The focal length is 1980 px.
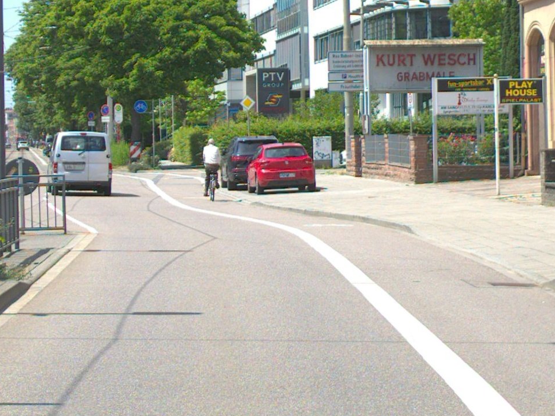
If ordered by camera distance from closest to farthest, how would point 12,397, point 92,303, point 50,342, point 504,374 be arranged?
1. point 12,397
2. point 504,374
3. point 50,342
4. point 92,303

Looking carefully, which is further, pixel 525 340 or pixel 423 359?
pixel 525 340

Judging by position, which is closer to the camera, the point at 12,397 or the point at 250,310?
the point at 12,397

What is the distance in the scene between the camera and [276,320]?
16.3 metres

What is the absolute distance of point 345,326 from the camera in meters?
15.8

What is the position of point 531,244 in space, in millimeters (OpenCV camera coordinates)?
(3436, 487, 26795)

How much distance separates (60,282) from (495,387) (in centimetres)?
890

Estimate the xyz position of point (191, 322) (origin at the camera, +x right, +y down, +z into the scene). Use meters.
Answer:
(-0.70, 0.92, 16.05)

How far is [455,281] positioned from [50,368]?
8.56 meters

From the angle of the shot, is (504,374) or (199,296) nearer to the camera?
(504,374)

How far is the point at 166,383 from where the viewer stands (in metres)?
11.8

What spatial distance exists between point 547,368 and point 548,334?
2237mm

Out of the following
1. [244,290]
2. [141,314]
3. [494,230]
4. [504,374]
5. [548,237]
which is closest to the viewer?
[504,374]

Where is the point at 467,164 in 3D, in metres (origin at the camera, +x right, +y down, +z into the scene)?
(5.27, -1.19, 54.84)

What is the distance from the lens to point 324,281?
20622mm

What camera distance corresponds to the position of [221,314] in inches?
662

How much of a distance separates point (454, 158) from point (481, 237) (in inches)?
1007

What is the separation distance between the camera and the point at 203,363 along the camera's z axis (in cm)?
1309

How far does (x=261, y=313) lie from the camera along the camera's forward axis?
16.9m

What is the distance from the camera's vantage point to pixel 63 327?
15471 millimetres

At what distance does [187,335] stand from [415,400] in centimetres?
377

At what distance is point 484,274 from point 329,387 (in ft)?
33.4

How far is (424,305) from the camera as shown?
58.3 feet
